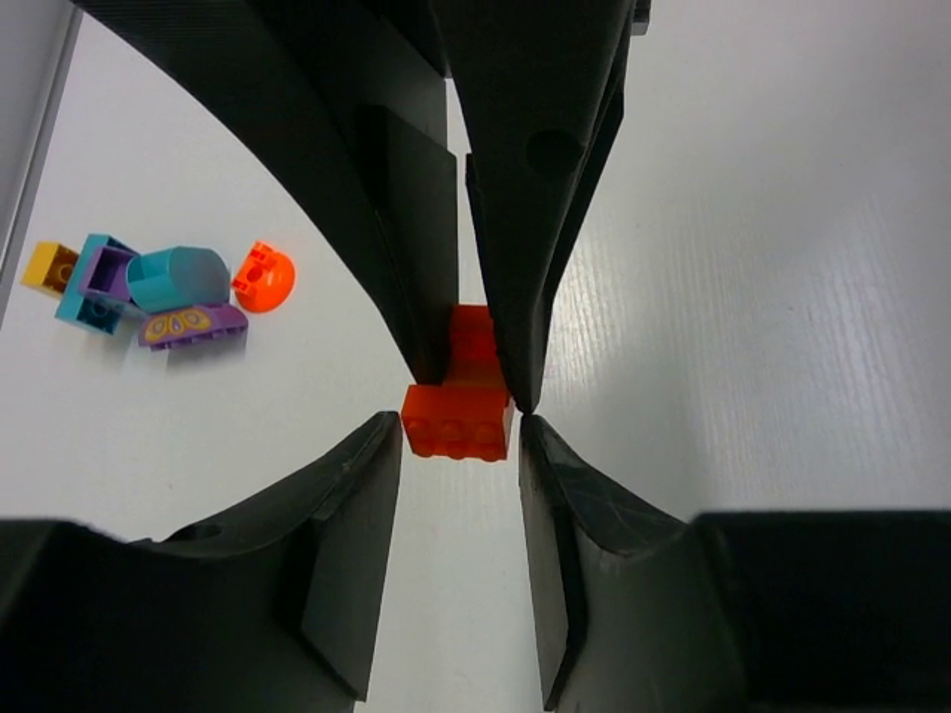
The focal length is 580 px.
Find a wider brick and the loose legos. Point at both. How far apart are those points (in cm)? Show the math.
Wider brick: at (458, 421), depth ≈ 13.5 cm
Loose legos: at (164, 290), depth ≈ 35.6 cm
Gap in the image plane ≈ 19.9 cm
Depth gap = 35.6 - 13.5 = 22.1 cm
Straight-line distance = √(gap in the image plane² + depth gap²) = √(19.9² + 22.1²) = 29.7 cm
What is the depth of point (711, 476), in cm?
29.7
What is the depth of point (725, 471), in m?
0.30
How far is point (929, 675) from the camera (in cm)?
2.8
